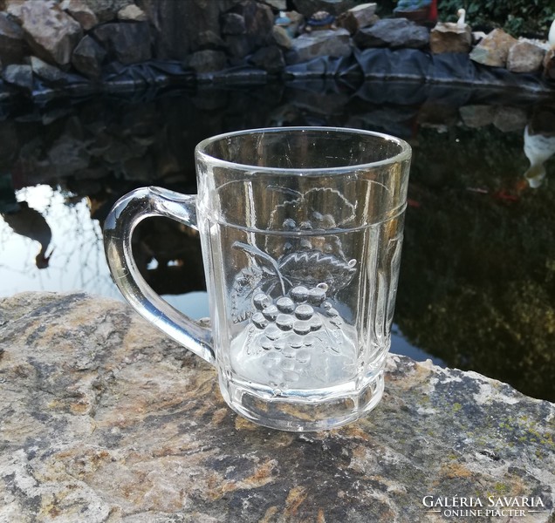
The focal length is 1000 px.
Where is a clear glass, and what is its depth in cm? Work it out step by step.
Location: (290, 268)
Endpoints: (287, 127), (290, 428)
Span in the image = sqrt((290 - 287)^2 + (428 - 127)^2) = 301 px
True span: about 10.6 cm
Distance = focal length * true span / span in the image = 1000 * 10.6 / 301 = 35.2 cm
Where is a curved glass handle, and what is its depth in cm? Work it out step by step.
Location: (130, 269)
Endpoints: (132, 191), (208, 362)
Span in the image = sqrt((208 - 132)^2 + (362 - 191)^2) = 187 px
True span: about 6.8 cm
Distance = focal length * true span / span in the image = 1000 * 6.8 / 187 = 36.4 cm
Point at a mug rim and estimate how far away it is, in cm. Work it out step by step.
Location: (304, 171)
Endpoints: (195, 152), (411, 150)
Span in the image = sqrt((411 - 195)^2 + (152 - 150)^2) = 216 px
True span: about 7.3 cm
Distance = focal length * true span / span in the image = 1000 * 7.3 / 216 = 33.8 cm
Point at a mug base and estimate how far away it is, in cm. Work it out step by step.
Location: (302, 405)
Endpoints: (230, 405), (379, 402)
Span in the image = sqrt((379 - 230)^2 + (405 - 402)^2) = 149 px
True span: about 5.2 cm
Distance = focal length * true span / span in the image = 1000 * 5.2 / 149 = 34.9 cm
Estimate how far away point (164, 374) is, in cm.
39.2
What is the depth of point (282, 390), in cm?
34.9
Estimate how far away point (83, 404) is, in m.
0.368
